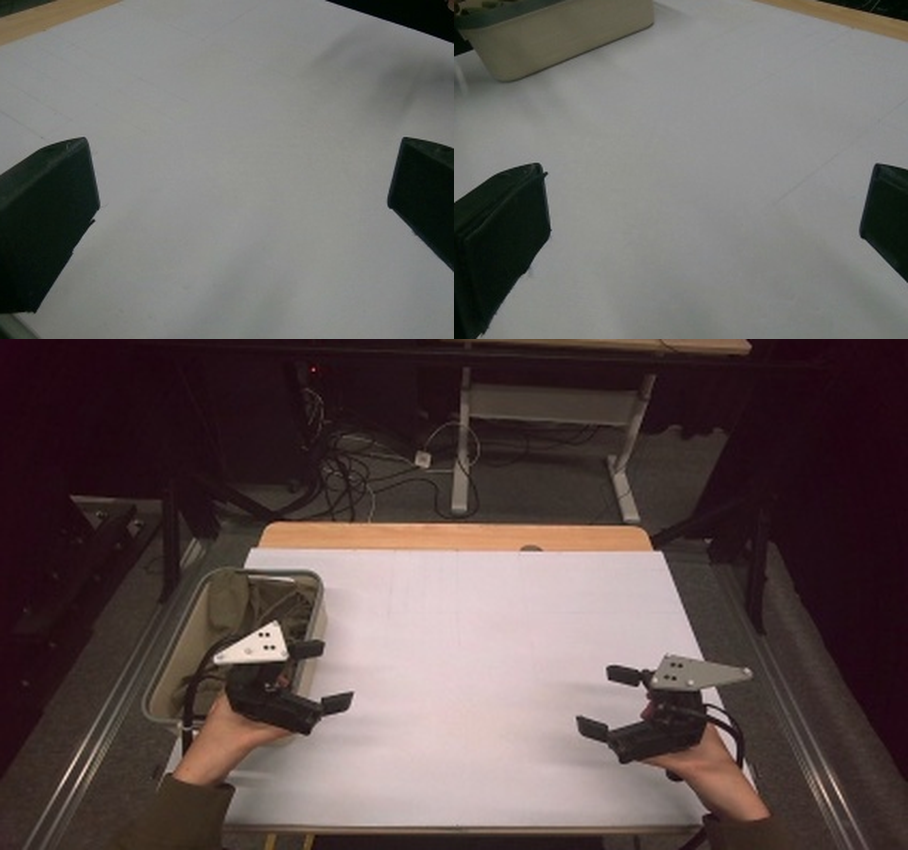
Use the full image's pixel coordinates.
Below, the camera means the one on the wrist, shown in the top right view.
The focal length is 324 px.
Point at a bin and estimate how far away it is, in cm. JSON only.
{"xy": [564, 27], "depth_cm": 41.6}
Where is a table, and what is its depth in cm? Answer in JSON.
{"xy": [882, 24], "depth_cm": 44.5}
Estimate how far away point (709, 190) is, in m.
0.251
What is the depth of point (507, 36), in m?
0.384
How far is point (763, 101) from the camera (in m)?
0.323
